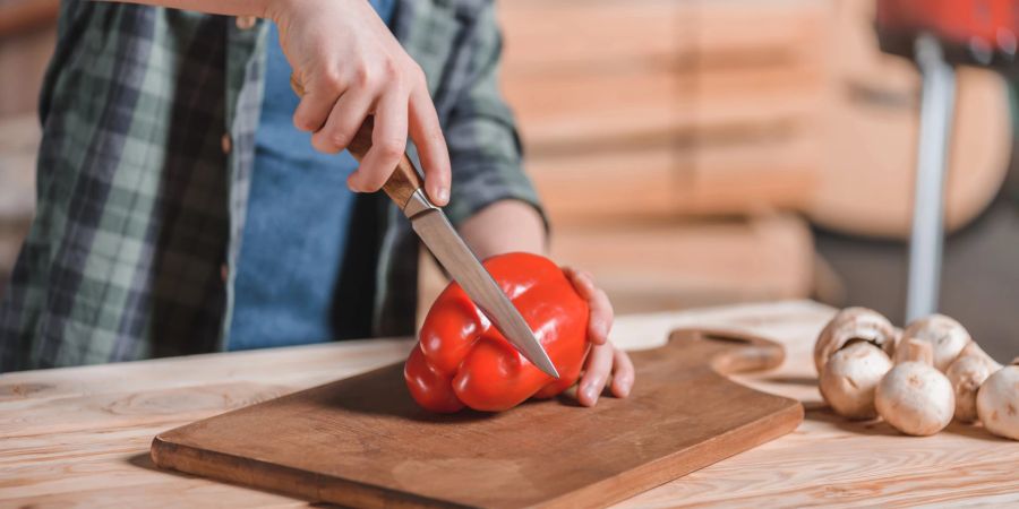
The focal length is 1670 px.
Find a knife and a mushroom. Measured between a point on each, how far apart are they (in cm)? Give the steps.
Knife: at (451, 250), depth ≈ 91.6 cm
Mushroom: at (915, 393), depth ≈ 91.1 cm
Difference in the image plane ≈ 26.6 cm
Depth difference = 91.6 - 91.1 = 0.5 cm
Straight-line distance = sqrt(difference in the image plane^2 + depth difference^2) = sqrt(26.6^2 + 0.5^2) = 26.6 cm
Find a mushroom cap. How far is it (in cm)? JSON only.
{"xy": [851, 331], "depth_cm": 99.4}
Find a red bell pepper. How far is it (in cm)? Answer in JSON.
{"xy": [487, 354], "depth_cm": 91.0}
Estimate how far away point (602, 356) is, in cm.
95.6
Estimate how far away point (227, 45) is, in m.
1.166
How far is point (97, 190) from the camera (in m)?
1.172
